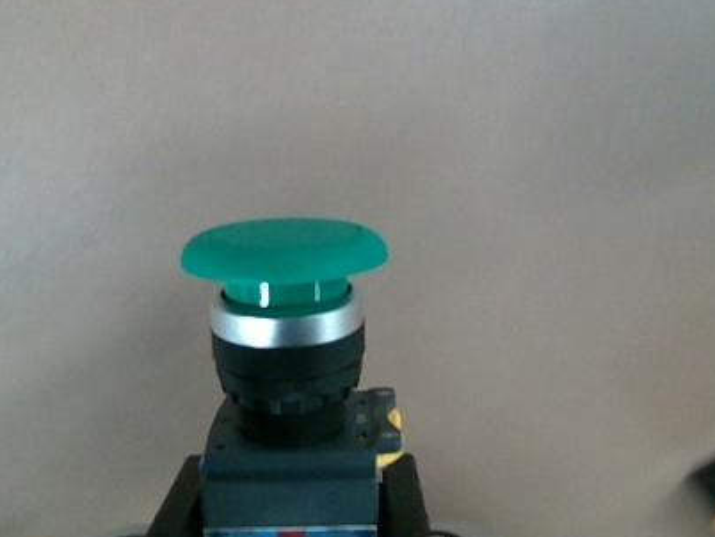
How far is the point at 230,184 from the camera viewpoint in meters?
0.321

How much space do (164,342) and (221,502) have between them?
0.740ft

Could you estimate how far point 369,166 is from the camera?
1.040ft

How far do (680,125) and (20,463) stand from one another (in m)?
0.373

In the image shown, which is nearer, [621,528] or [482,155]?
[482,155]

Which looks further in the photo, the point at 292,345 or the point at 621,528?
the point at 621,528

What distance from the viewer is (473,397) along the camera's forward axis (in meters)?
0.354

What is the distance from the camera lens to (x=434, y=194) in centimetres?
32.1

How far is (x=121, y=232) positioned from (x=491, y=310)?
183mm

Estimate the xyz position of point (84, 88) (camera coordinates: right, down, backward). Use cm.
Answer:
(-12.4, -8.2, -30.7)

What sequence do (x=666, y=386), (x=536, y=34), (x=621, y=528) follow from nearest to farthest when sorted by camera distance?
(x=536, y=34)
(x=666, y=386)
(x=621, y=528)

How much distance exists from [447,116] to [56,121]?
180 millimetres

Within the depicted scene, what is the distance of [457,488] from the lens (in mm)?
371

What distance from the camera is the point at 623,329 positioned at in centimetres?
34.1

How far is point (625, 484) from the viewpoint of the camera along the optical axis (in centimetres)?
36.8

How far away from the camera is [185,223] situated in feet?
1.073

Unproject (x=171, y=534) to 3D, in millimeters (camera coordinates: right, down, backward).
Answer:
(-34, 48, -126)

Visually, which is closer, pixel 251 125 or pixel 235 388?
pixel 235 388

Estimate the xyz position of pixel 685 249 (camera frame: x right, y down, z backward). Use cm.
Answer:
(15.5, -0.9, -32.8)

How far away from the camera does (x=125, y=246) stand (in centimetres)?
33.1

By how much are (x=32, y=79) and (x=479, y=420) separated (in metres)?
0.272

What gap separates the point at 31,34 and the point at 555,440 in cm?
32.1

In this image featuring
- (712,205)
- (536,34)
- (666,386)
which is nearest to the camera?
(536,34)
